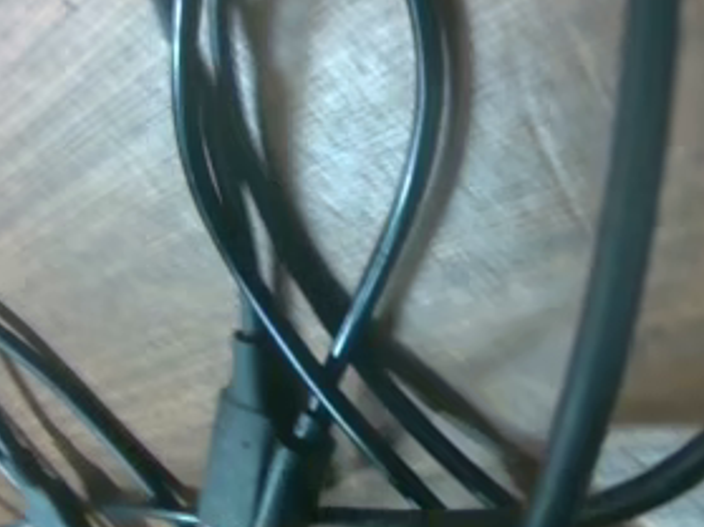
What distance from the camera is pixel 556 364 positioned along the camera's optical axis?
10.7 cm

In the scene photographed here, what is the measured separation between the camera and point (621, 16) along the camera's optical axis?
88 millimetres

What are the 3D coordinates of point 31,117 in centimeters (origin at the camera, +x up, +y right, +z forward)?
(2.8, -6.0, 15.6)

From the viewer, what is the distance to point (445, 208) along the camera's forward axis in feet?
0.358

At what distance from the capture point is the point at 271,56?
0.118 meters

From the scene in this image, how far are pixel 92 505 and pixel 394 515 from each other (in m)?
0.094

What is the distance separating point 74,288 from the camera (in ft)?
0.547

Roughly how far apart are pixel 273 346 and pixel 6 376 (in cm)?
9.8

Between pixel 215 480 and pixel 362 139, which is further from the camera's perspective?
pixel 215 480

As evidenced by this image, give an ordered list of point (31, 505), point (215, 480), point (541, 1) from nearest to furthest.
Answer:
point (541, 1), point (215, 480), point (31, 505)

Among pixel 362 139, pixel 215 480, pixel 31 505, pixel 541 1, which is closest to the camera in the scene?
pixel 541 1

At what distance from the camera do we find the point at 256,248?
0.129 m

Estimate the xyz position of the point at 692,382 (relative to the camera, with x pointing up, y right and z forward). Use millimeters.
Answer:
(-14, 41, 97)

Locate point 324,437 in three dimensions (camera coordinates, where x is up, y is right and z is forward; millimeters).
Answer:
(-28, -4, 131)

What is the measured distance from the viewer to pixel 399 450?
128 mm

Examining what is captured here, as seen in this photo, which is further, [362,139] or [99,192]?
[99,192]

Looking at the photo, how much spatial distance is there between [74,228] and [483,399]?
8.8 cm

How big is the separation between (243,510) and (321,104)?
0.067 metres

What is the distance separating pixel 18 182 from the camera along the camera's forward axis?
16.6 cm

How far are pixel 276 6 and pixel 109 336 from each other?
0.264ft

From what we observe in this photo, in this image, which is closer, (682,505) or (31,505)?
(682,505)

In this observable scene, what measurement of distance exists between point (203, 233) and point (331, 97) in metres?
0.038

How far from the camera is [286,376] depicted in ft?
0.428
